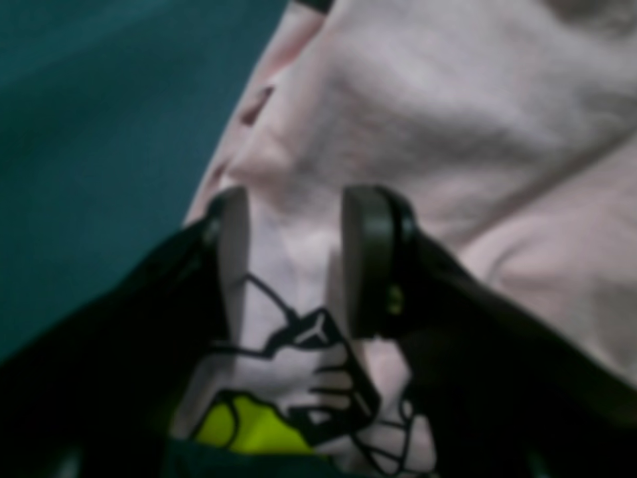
What distance separates the surface at (284, 277) from the surface at (324, 137) (cm)?

Approximately 5.2 cm

How far back from the lens is the surface at (352, 116) (cm)?

Approximately 12.2 cm

Estimate the camera's range to the surface at (399, 236). Give it in cm.

Approximately 8.8 cm

What's the camera depth reading for the surface at (284, 277) (cm)?

Approximately 13.5 cm

How far off is the surface at (324, 137) from whoever took this picture (cm)?

Approximately 12.3 cm

Find the depth of the surface at (376, 62). Give it in cm.

Approximately 11.9 cm

